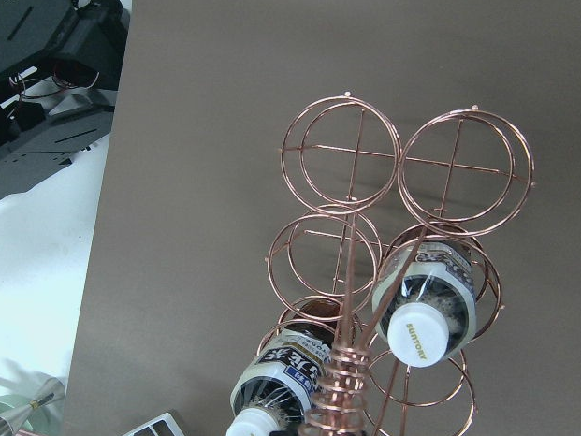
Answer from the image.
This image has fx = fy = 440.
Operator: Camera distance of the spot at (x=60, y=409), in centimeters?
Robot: Approximately 68.2cm.
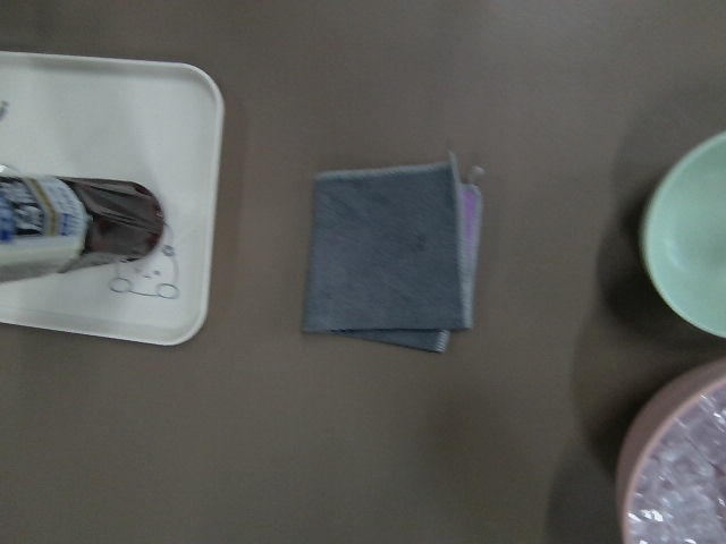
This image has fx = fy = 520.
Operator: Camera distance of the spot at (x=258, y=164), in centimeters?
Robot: Approximately 41.0cm.
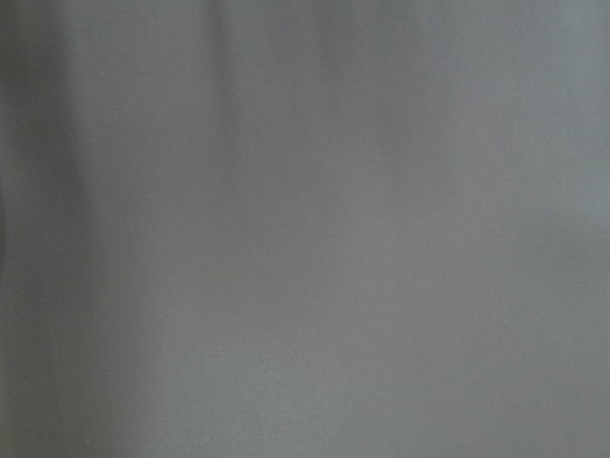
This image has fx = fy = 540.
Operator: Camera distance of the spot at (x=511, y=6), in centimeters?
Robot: Approximately 36.5cm.
